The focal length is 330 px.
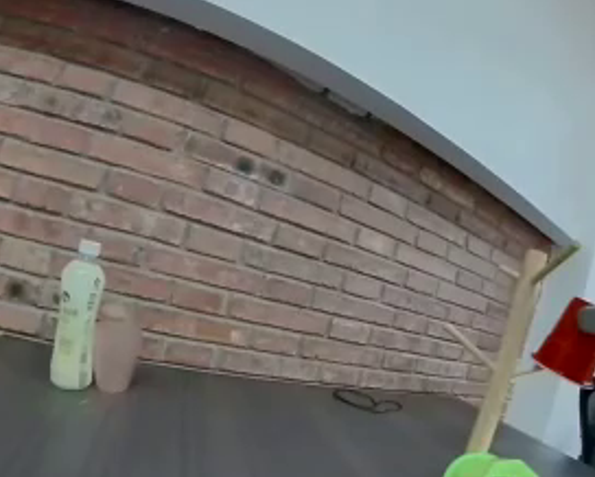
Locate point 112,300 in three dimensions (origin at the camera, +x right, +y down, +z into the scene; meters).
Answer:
(-0.378, 0.109, 0.670)

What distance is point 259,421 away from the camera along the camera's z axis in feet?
1.689

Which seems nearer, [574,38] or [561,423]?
[561,423]

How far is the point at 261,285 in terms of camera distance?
2.476 ft

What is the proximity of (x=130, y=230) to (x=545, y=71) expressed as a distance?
4.107ft

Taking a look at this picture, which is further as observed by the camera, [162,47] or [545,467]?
[162,47]

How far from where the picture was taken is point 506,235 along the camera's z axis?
3.224 feet

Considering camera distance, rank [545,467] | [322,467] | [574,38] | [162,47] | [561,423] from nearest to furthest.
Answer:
[322,467] < [545,467] < [162,47] < [561,423] < [574,38]

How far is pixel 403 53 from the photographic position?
28.09 inches

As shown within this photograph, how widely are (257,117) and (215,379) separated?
564 mm

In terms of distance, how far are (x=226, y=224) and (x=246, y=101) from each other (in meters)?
0.270

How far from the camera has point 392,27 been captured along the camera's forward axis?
0.706m

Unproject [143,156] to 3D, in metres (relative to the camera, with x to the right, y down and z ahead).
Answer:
(-0.313, -0.169, 0.698)

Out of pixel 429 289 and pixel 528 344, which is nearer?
pixel 429 289

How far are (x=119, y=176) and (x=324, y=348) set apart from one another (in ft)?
1.923

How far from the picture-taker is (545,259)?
253 millimetres

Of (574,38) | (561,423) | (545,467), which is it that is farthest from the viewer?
(574,38)

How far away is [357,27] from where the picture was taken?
68.2 cm

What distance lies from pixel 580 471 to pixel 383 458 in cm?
48.0

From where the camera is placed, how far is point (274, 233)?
0.767 meters

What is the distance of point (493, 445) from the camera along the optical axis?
53.5 centimetres

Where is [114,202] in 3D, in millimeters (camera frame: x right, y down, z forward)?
(-364, -80, 681)

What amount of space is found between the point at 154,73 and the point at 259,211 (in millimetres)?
368
